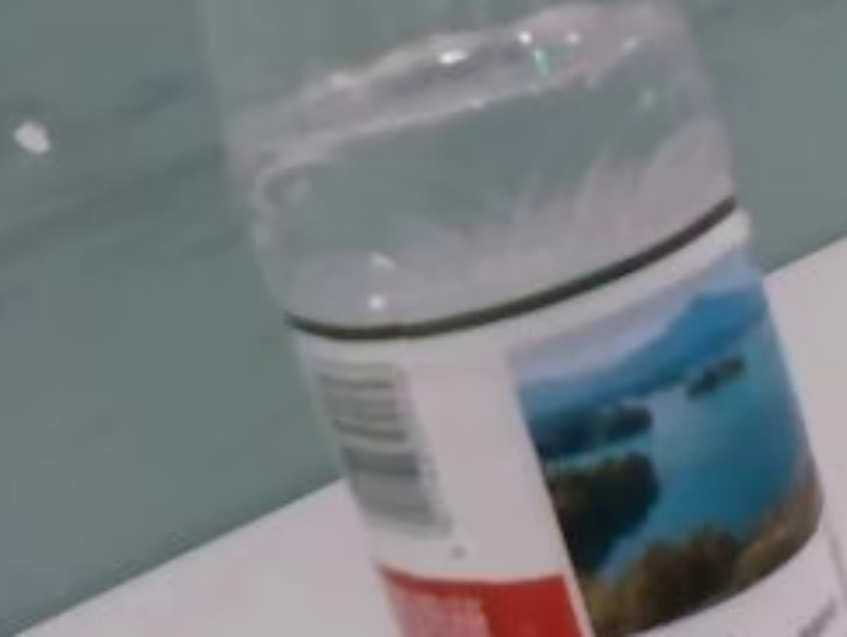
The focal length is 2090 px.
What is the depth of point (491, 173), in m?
0.255
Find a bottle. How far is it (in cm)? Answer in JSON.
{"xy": [474, 141], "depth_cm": 25.5}
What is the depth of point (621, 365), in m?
0.259
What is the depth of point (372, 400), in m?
0.272
